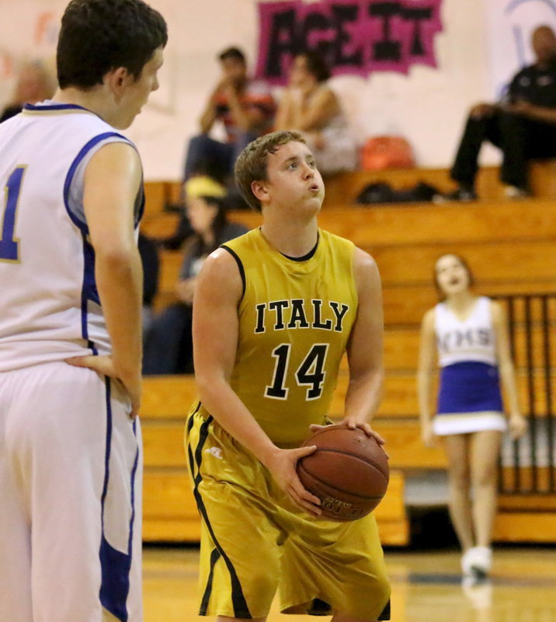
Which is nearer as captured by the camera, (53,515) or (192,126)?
(53,515)

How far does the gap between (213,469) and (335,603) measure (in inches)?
20.4

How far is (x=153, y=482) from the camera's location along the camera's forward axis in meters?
14.0

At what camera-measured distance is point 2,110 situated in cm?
2192

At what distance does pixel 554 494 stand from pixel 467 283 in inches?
63.2

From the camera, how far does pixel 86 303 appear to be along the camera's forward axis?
14.1 feet

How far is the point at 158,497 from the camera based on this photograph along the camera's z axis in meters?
13.9

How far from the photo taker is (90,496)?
4187 mm

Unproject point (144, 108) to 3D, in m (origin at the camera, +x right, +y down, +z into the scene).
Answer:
(-1.38, -2.09, 22.09)

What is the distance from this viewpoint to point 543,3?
19906 millimetres

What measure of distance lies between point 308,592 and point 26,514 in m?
2.05

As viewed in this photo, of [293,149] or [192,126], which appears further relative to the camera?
[192,126]

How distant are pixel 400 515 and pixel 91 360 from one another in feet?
30.1

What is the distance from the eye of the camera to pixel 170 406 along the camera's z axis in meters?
14.6

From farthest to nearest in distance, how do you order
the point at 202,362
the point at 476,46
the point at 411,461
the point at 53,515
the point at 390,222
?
1. the point at 476,46
2. the point at 390,222
3. the point at 411,461
4. the point at 202,362
5. the point at 53,515

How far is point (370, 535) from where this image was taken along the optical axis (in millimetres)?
6145

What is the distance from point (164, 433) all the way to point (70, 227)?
10058 millimetres

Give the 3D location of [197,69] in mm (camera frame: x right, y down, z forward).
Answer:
(-829, -2486, 22016)

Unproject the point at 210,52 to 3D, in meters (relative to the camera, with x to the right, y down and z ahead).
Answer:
(-0.70, -2.66, 21.97)

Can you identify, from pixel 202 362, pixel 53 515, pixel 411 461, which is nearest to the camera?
pixel 53 515

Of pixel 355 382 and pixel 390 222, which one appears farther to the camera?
pixel 390 222

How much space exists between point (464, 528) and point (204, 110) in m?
8.99

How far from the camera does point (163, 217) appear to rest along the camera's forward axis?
62.4 feet
